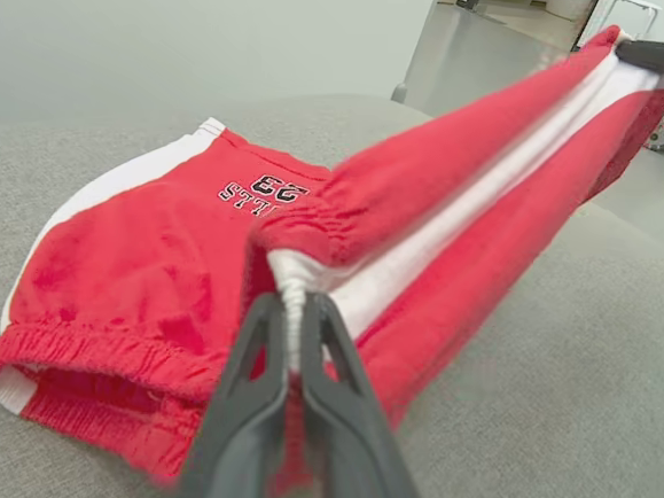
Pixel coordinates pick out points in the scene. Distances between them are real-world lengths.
Straight-line distance, the spot at pixel (x=606, y=279) to the spot at pixel (x=513, y=480): 25 cm.
Straight-line distance, the spot at pixel (x=104, y=172) to the spot at pixel (x=333, y=56): 78 cm.
Straight-line distance, the spot at pixel (x=412, y=157) to the spot at pixel (x=79, y=303): 16 cm.
The estimated depth of the spot at pixel (x=16, y=403) from the camera is 20 cm.
For the spot at pixel (x=333, y=56) versus the spot at pixel (x=104, y=172), closer to the camera is the spot at pixel (x=104, y=172).
Along the camera's viewing axis, the spot at pixel (x=606, y=279) is 47 cm out.
Of the spot at pixel (x=79, y=303) and the spot at pixel (x=513, y=480), nearest the camera position is the spot at pixel (x=79, y=303).
The z-distance from the camera to the spot at pixel (x=412, y=157) is 13 cm.
